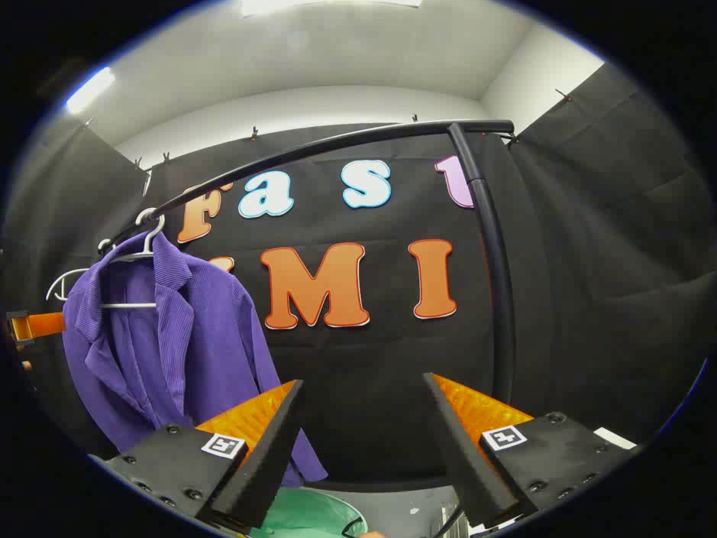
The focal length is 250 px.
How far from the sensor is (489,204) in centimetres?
17.6

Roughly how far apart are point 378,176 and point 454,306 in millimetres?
679

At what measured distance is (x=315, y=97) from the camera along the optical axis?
152.2 centimetres

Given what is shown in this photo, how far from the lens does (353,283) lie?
34.36 inches

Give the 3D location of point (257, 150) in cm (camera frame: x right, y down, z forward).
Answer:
(-51.9, -69.8, 106.1)

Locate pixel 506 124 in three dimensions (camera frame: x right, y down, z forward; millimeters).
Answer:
(164, -184, 190)

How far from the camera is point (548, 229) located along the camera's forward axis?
2.853 ft

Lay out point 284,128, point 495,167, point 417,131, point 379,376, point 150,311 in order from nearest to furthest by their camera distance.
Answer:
point 417,131 < point 150,311 < point 379,376 < point 495,167 < point 284,128

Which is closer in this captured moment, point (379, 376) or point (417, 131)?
point (417, 131)

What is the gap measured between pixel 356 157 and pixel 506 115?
1524mm

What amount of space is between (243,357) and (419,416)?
0.788 metres

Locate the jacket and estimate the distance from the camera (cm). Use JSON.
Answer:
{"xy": [172, 354], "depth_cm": 28.8}

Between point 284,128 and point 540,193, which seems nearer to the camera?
point 540,193

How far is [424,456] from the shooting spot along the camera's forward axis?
76.8cm

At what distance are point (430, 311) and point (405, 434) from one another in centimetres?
60.8

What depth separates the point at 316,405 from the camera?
803mm

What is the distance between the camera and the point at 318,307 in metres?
0.854

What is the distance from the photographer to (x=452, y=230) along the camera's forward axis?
90.6 cm
